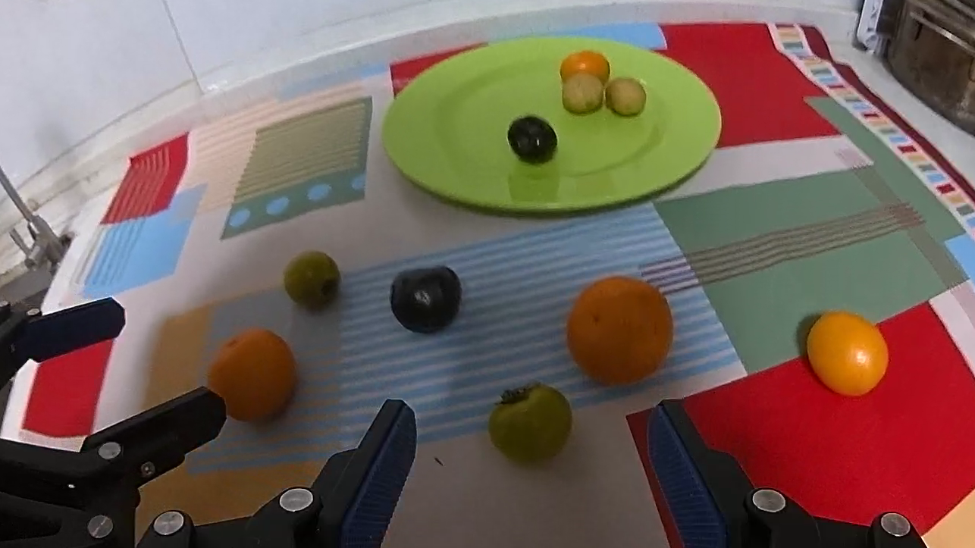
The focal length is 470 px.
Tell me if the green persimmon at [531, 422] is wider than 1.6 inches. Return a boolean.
False
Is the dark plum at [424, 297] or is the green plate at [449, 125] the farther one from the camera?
green plate
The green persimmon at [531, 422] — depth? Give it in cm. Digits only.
14.7
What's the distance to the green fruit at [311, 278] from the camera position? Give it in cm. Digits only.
19.9
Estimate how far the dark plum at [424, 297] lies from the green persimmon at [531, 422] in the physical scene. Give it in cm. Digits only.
6.9
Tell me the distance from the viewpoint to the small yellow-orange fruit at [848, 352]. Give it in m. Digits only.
0.150
